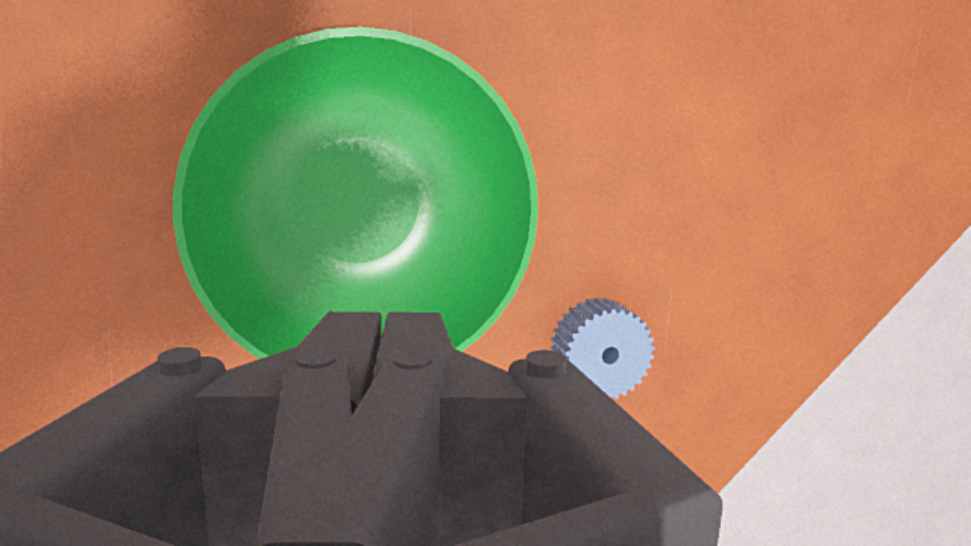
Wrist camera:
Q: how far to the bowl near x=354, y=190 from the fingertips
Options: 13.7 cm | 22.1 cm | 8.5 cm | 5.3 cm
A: 22.1 cm
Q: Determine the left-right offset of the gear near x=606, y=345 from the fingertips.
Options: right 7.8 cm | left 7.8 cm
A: right 7.8 cm
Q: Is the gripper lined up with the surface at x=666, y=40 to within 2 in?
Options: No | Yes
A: No
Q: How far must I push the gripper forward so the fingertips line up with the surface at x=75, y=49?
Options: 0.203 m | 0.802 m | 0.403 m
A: 0.203 m
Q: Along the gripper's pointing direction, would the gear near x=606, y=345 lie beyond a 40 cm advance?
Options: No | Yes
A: No
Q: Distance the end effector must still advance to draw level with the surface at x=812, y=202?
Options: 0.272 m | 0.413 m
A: 0.272 m
